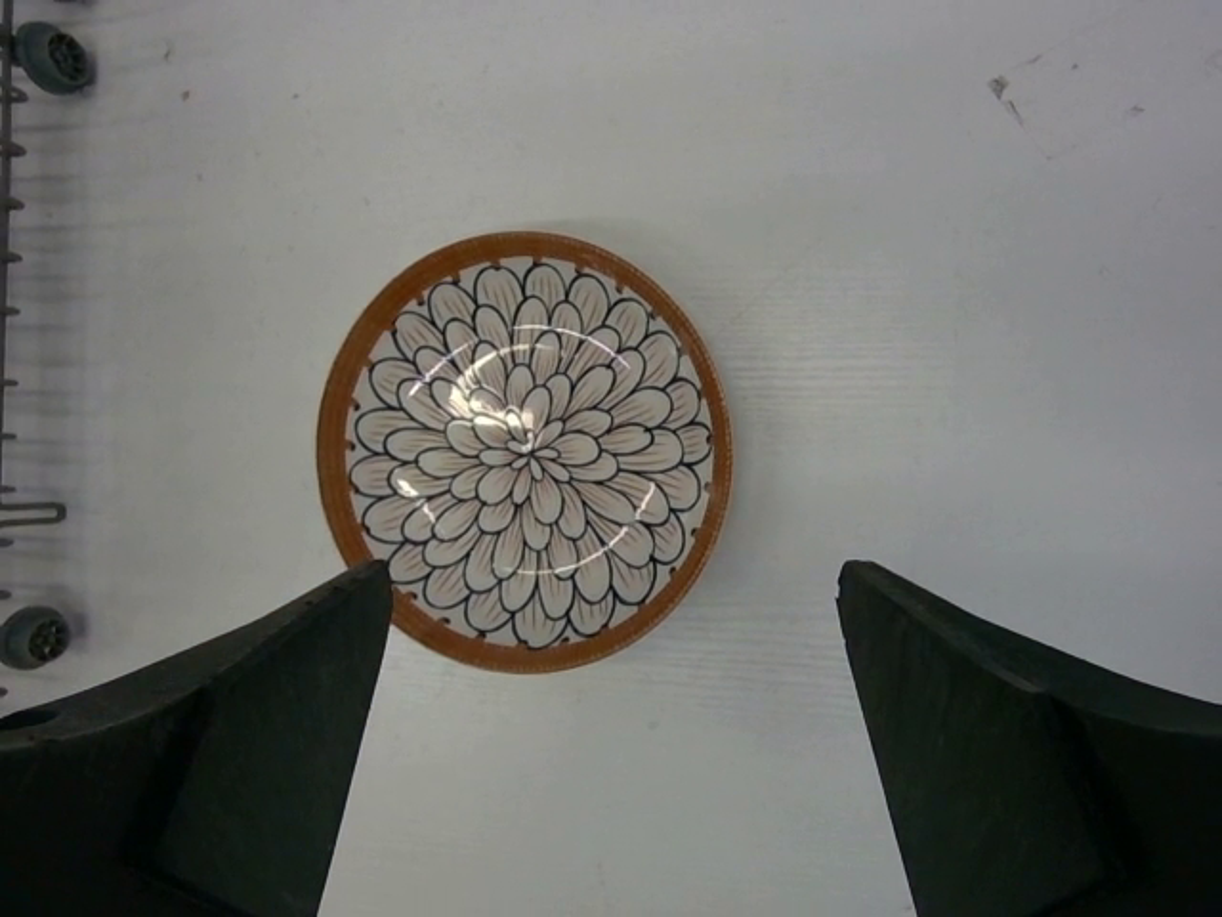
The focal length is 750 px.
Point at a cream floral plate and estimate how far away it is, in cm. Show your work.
Pixel: (524, 428)
Endpoints: (525, 234), (525, 671)
Apparent size = 671 − 234 = 437 px
True size ≈ 19.7 cm
Depth = focal length × true size / apparent size = 750 × 19.7 / 437 = 33.8 cm
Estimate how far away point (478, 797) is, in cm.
38.6
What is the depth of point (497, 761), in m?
0.38
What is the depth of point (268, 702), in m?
0.10
